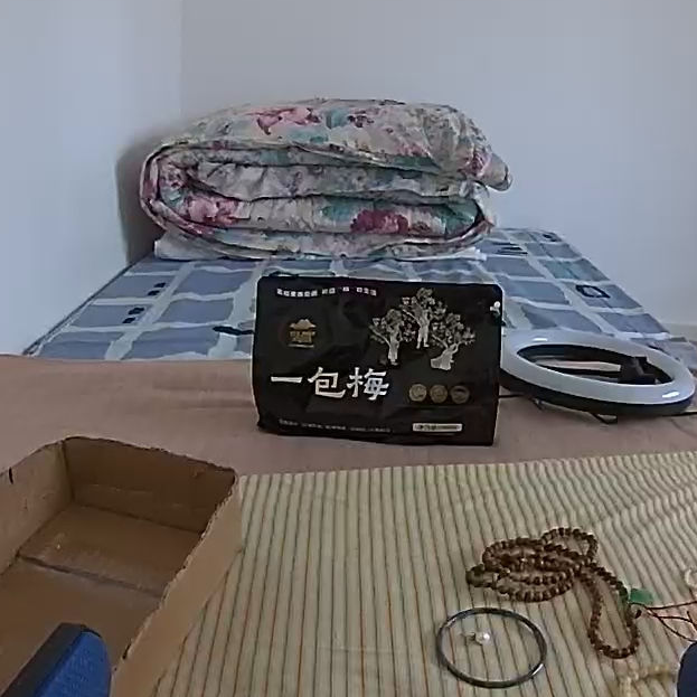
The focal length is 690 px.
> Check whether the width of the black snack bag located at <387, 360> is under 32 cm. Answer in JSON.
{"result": true}
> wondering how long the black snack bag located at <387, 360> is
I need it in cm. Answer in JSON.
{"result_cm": 23.8}
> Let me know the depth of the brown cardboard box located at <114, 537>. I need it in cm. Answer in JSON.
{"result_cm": 49.1}
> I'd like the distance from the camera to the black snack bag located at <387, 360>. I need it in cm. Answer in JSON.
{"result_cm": 65.7}
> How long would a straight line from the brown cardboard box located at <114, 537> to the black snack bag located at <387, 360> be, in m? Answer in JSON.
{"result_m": 0.305}
